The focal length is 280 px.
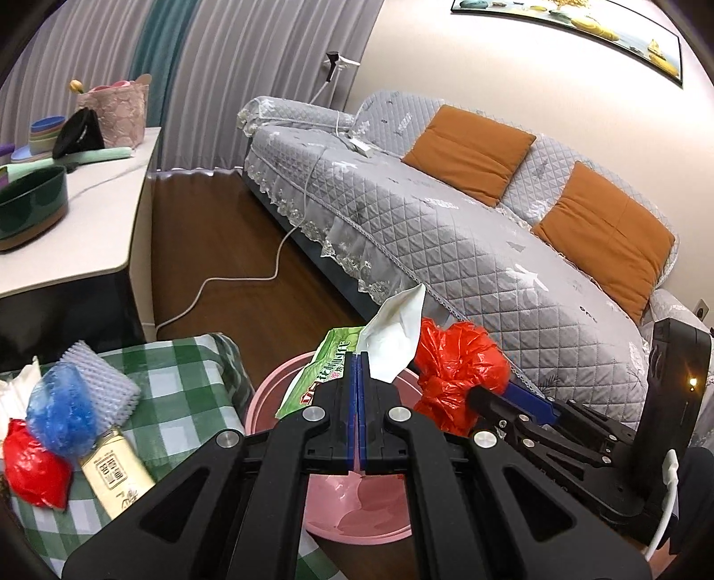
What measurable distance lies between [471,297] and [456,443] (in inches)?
18.23

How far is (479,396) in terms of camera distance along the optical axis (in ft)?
0.520

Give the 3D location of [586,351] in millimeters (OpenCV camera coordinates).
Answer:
(382, 101, 332)

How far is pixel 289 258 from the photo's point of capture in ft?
3.312

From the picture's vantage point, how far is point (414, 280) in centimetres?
59.3

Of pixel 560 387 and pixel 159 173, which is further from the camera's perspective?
pixel 159 173

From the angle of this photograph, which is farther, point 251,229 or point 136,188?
point 251,229

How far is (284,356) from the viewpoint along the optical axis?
0.647m

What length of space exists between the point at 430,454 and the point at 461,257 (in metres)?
0.488

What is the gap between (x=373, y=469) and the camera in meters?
0.065

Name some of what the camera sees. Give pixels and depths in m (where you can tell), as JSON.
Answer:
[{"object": "checked cloth", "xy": [187, 401], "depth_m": 0.196}, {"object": "small red bag", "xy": [34, 464]}]

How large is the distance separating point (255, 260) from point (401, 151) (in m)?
0.963

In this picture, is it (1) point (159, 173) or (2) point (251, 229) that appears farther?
(1) point (159, 173)

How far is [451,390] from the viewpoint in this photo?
0.174 meters

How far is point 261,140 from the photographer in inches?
45.73

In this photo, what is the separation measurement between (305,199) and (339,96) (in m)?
1.546

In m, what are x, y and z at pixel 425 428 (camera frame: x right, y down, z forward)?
(0.020, 0.040, 0.071)

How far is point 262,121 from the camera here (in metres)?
1.215
